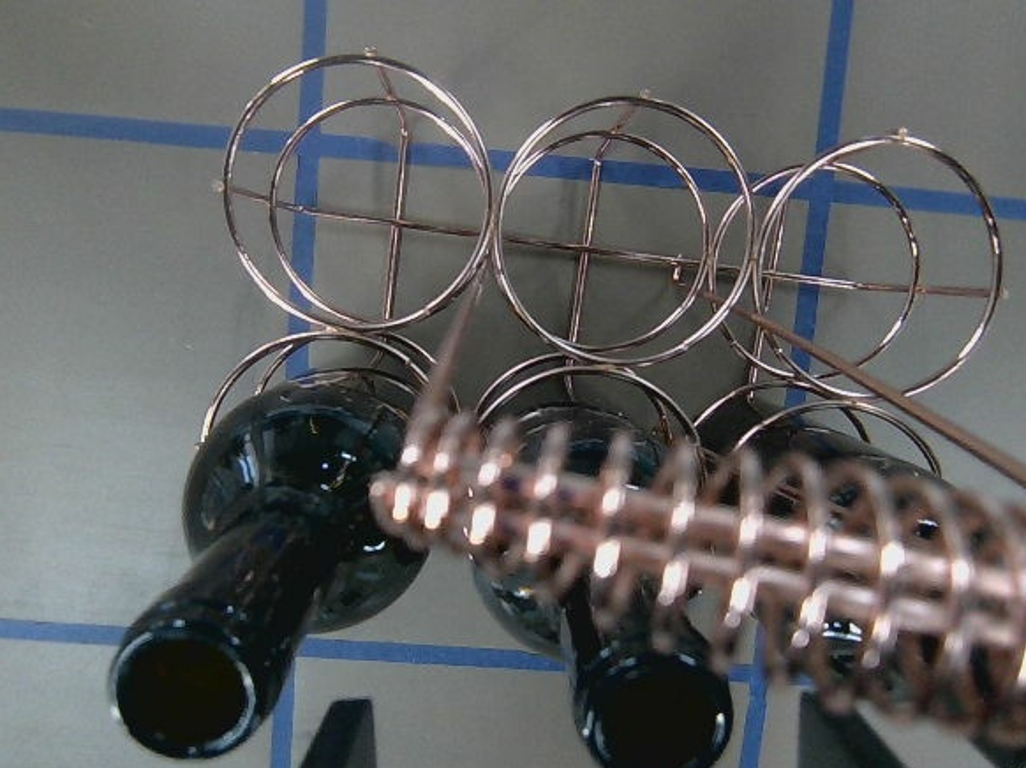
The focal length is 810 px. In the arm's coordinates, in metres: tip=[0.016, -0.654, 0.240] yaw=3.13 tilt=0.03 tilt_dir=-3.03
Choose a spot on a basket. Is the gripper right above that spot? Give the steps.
Basket: at (695, 531)
Where the gripper would land: (577, 695)
Offset right in the picture: about 0.005 m
Offset up in the picture: about 0.052 m
Picture right, in the arm's axes = (cos(yaw), sin(yaw)) = (cos(3.13), sin(3.13)) = (-1.000, 0.012)
Picture up, in the arm's axes = (-sin(yaw), cos(yaw)) = (-0.012, -1.000)
Move = offset right * picture right + offset up * picture up = 0.005 * (-1.000, 0.012) + 0.052 * (-0.012, -1.000) = (-0.006, -0.052) m
Goal = tip + move = (0.016, -0.654) + (-0.006, -0.052) = (0.010, -0.706) m
Length of the move = sqrt((-0.006)^2 + (-0.052)^2) = 0.052 m
Lined up (within 0.02 m)? 0.052 >= 0.02, so no
